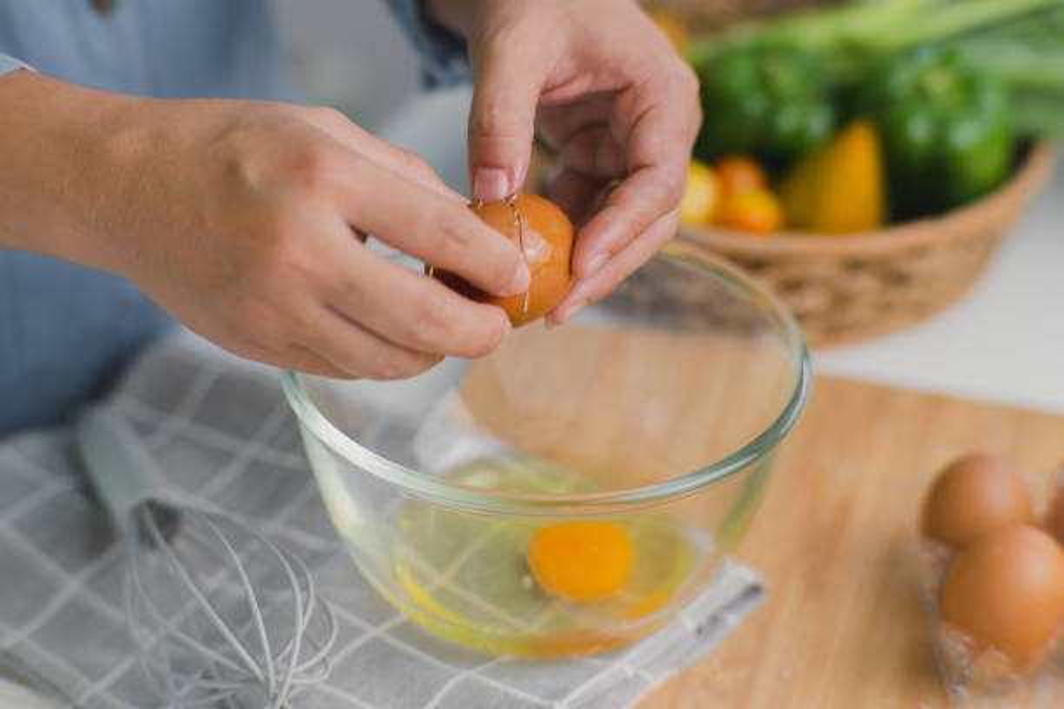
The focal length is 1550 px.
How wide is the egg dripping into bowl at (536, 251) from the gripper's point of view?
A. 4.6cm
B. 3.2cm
A. 4.6cm
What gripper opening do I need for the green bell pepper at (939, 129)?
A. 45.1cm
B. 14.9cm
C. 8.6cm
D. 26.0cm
C. 8.6cm
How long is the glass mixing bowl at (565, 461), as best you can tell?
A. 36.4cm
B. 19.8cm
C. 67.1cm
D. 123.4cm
B. 19.8cm
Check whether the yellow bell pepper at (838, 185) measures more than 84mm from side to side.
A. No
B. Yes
A. No
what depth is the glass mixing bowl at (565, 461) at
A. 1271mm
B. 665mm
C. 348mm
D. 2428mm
B. 665mm
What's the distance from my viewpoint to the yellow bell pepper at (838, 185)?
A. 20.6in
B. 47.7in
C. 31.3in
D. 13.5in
C. 31.3in
